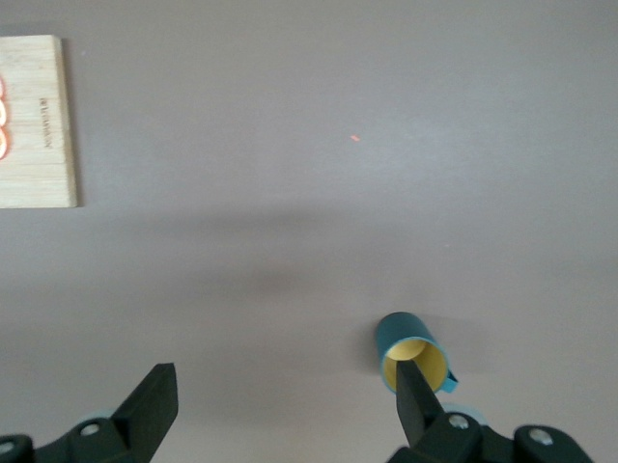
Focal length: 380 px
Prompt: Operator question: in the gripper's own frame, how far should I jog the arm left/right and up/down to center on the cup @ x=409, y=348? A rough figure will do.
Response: Right 16 centimeters, down 15 centimeters.

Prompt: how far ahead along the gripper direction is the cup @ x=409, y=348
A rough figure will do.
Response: Approx. 36 centimeters.

